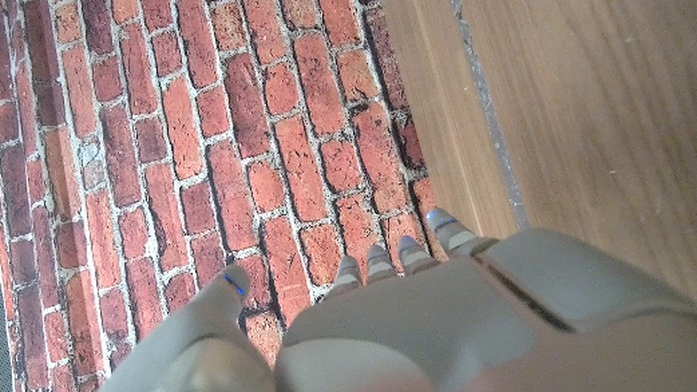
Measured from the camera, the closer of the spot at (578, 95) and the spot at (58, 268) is the spot at (578, 95).
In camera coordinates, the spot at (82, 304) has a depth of 0.529 metres.
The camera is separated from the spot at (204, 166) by 0.539 metres.
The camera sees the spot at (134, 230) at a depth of 0.535 metres.
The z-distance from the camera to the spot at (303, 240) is 0.516 metres.
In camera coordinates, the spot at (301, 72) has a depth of 0.547 metres.
